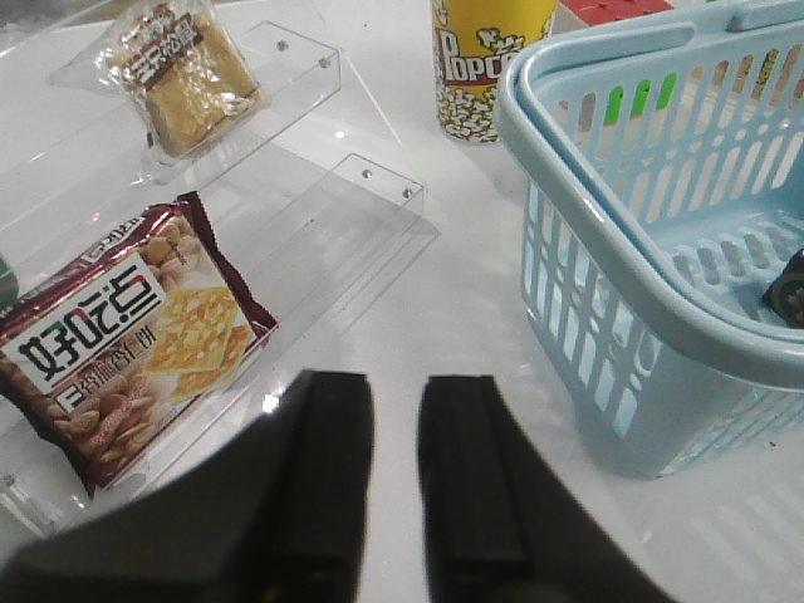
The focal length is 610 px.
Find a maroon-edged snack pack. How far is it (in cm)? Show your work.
Location: (148, 323)
Edges: (74, 259), (181, 410)
Apparent size = sqrt((181 - 74)^2 + (410 - 259)^2) = 185 px
Physical size: about 11.1 cm
Depth = focal length * physical size / apparent size = 610 * 11.1 / 185 = 36.6 cm
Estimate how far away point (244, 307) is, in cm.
41.0
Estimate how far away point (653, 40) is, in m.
0.369
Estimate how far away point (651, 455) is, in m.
0.348
